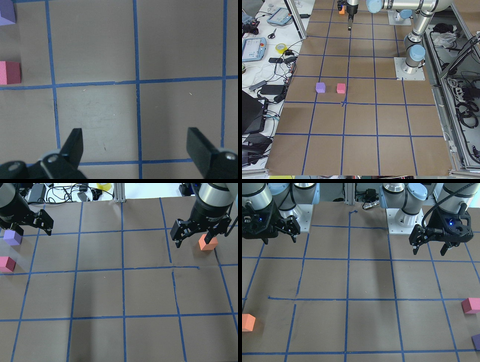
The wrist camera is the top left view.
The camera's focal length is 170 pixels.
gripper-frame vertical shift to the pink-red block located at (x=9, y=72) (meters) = 0.02 up
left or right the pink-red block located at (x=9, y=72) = left
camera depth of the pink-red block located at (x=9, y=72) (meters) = 0.46
